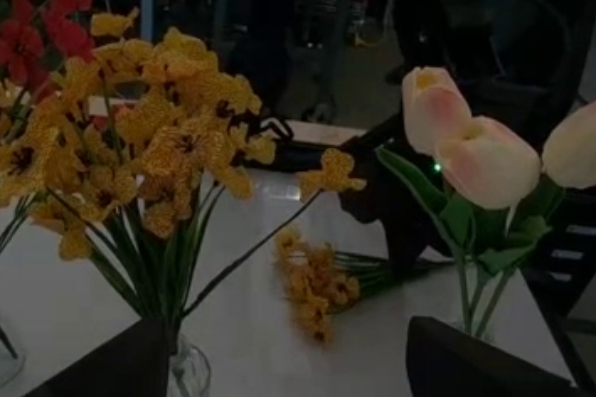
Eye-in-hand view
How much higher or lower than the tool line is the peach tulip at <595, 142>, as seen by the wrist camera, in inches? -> 0.8 up
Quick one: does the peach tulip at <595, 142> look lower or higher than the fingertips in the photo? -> higher
